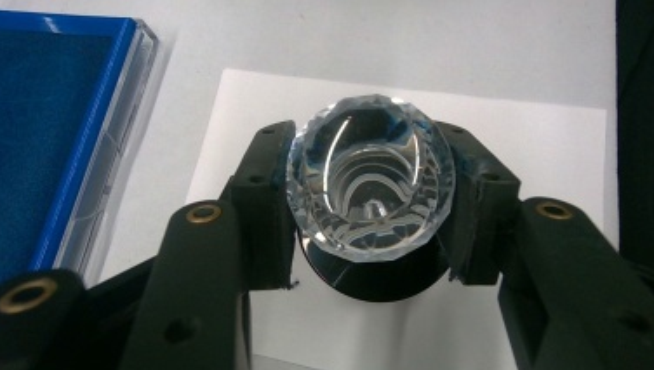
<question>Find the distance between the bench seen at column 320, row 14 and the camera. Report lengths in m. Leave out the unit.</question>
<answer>0.16</answer>
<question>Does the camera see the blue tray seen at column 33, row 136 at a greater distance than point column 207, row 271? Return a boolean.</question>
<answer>true</answer>
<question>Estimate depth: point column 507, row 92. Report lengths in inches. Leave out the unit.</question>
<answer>5</answer>
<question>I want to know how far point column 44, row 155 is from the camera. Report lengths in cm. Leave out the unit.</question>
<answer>15</answer>
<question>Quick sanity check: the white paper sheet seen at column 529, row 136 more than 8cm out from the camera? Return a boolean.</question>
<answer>true</answer>
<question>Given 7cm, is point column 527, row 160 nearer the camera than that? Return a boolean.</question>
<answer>false</answer>
